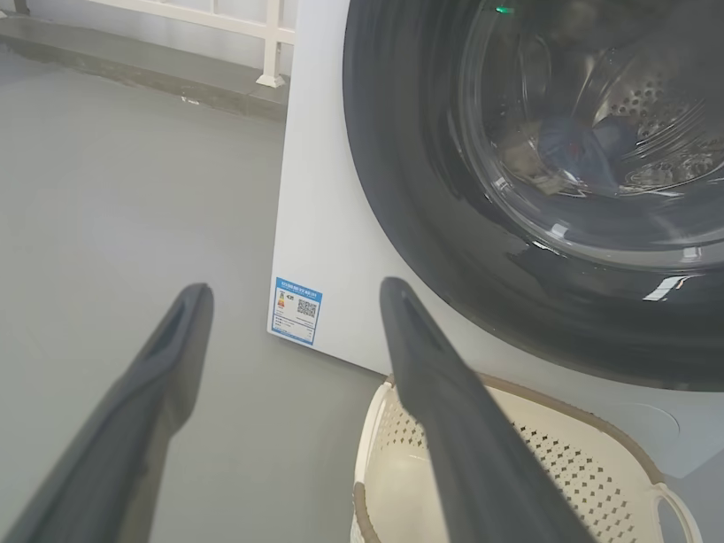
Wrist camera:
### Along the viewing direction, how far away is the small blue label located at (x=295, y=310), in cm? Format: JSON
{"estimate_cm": 57.8}

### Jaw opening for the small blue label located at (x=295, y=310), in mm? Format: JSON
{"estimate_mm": 66}

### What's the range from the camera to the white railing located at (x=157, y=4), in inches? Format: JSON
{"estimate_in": 45.0}

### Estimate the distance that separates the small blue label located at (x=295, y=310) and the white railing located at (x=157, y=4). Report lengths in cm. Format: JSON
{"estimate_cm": 98.0}

